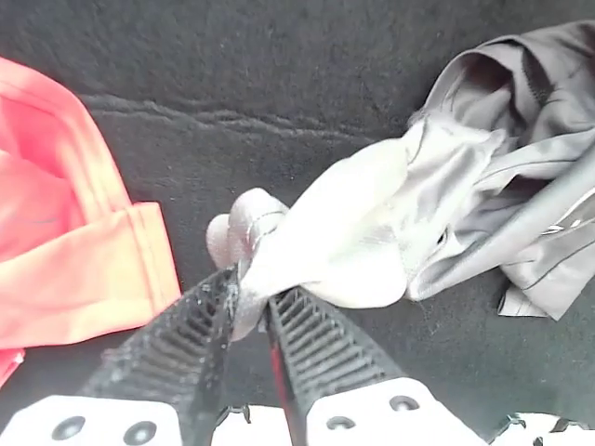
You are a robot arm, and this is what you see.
how far apart the red shirt near (65, 260) and the black table cover near (279, 56)
About 16.4 centimetres.
How far does the point at (257, 148) lie from the point of view of this shot?
About 25.8 centimetres.
Need the farther of the point at (565, 313) and the black table cover near (279, 56) from the camera.
The point at (565, 313).
What's the range from the camera to the point at (485, 289)?
About 28.4 centimetres.
please estimate depth for the red shirt near (65, 260)
About 23.0 centimetres.
